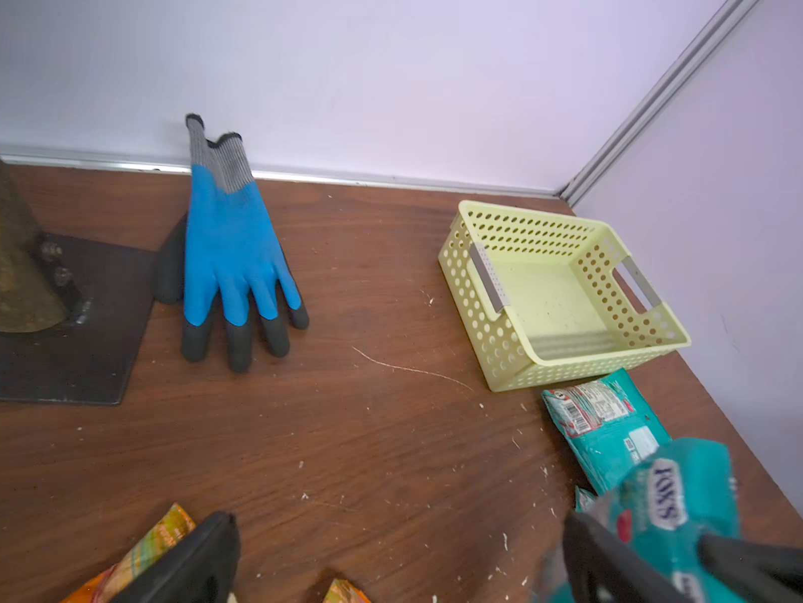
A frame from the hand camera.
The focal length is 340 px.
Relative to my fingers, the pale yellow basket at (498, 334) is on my right.
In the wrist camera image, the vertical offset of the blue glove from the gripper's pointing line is 0.006 m up.
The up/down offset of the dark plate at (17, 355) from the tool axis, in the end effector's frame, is 0.037 m down.
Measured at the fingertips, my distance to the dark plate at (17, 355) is 0.311 m.
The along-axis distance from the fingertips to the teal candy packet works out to 0.048 m.
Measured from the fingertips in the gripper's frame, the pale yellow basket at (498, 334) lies 0.109 m right, 0.080 m down and 0.254 m forward.
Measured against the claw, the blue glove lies left.
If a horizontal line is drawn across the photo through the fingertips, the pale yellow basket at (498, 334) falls above it.
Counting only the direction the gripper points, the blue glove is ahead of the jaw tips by 0.263 m.
